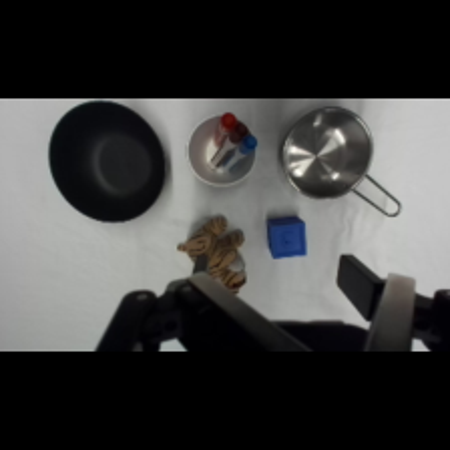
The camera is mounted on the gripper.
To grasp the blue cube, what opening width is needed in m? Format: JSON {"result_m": 0.055}
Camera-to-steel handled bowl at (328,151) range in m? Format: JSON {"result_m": 0.414}
